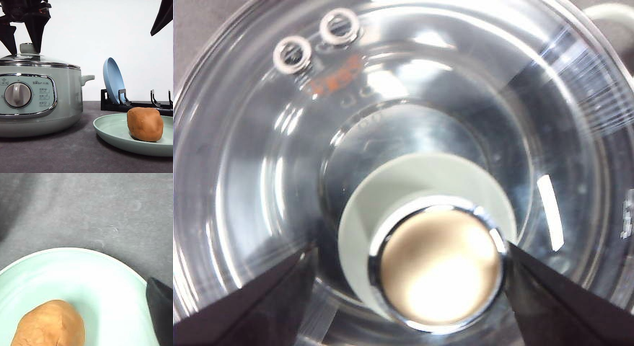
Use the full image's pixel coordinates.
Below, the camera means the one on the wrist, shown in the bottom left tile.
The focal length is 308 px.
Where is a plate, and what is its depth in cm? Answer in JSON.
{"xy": [102, 278], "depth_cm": 30.4}
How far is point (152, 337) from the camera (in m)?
0.266
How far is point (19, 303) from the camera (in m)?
0.317
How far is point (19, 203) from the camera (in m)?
0.399
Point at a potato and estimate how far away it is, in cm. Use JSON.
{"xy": [46, 342], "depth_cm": 23.7}
